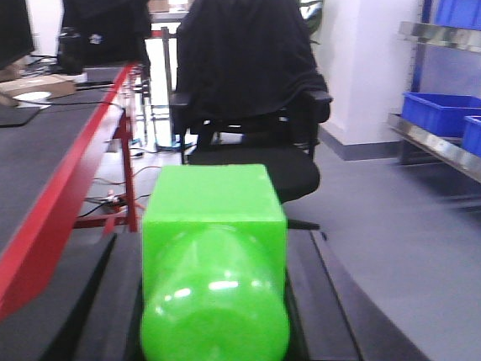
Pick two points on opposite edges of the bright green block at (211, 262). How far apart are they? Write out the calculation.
Actual size ≈ 3.1 cm
Edges: (142, 262), (287, 262)
Size in pixels = 287 - 142 = 145 px
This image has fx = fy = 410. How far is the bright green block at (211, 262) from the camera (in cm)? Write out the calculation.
Distance = focal length · actual size / size in pixels = 410 · 3.1 / 145 = 8.8 cm
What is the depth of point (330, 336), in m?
0.074
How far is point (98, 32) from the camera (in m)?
1.921
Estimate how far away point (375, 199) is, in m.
2.180
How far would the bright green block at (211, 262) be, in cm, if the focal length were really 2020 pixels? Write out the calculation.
Distance = focal length · actual size / size in pixels = 2020 · 3.1 / 145 = 43.2 cm
